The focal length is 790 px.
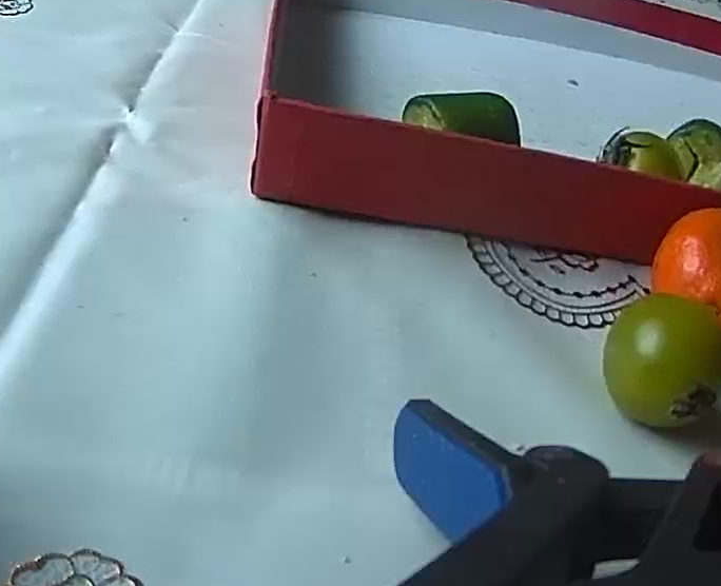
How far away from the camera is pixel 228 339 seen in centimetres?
18.8

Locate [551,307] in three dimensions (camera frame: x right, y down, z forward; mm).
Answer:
(57, 5, 227)

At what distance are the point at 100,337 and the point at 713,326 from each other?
0.151 m

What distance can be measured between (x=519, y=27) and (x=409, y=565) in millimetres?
303

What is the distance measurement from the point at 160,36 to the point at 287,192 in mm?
133

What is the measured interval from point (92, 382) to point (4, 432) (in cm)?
2.4

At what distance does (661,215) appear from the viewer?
9.20 inches

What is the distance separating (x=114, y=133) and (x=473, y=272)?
128 mm

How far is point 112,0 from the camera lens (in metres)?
0.344

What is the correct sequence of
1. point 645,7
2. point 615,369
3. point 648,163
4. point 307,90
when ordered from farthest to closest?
point 645,7 > point 307,90 > point 648,163 > point 615,369

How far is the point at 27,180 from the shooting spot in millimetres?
222

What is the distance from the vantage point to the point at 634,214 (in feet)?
0.769

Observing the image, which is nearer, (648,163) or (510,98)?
(648,163)

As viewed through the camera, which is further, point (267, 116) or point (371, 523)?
point (267, 116)

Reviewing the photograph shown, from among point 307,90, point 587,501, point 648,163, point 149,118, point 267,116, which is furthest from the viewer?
point 307,90

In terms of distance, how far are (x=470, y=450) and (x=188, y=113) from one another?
0.189 metres

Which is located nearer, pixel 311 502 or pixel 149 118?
pixel 311 502

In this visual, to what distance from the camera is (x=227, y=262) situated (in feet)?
0.695

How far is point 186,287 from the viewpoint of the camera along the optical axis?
0.656 feet

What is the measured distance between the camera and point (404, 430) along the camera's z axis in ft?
0.496

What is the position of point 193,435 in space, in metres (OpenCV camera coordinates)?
(-0.035, 0.031, 0.163)

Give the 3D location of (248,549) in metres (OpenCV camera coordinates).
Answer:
(-0.020, 0.049, 0.144)

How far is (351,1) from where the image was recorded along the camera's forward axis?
1.207 ft
